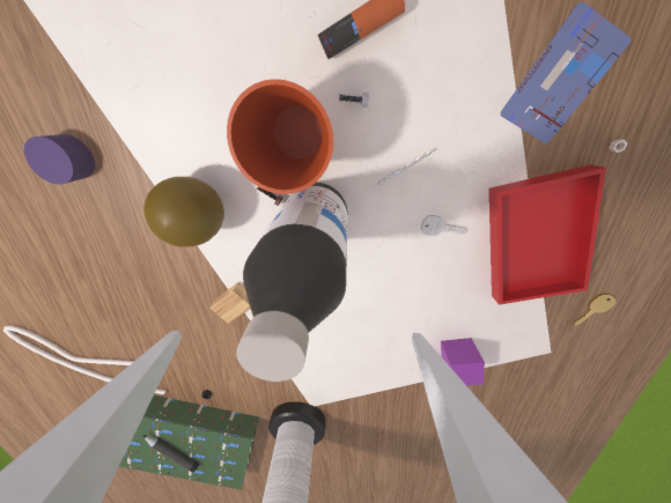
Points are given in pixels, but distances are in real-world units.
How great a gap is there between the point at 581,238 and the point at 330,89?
0.950 feet

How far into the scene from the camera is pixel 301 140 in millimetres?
249

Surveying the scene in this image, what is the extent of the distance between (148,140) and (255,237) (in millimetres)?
137

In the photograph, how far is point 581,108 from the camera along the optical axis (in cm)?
23.2

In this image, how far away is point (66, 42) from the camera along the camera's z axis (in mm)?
223

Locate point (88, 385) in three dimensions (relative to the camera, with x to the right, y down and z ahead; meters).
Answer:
(-0.399, 0.214, 0.438)

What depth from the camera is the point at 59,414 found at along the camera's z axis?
18.87 inches

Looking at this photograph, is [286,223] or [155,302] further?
[155,302]

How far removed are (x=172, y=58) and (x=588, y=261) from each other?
1.430 ft

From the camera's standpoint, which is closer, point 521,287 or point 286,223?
point 286,223

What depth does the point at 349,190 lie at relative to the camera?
0.27 m

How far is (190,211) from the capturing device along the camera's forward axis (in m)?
0.23

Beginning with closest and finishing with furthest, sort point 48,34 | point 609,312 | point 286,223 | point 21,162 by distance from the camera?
point 286,223 → point 48,34 → point 21,162 → point 609,312

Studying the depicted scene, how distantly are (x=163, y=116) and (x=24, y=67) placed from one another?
0.12 meters

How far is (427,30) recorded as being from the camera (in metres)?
0.21

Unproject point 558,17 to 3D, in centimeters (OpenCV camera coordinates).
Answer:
(16.9, -17.9, 20.5)

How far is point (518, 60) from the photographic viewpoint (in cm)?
21.8
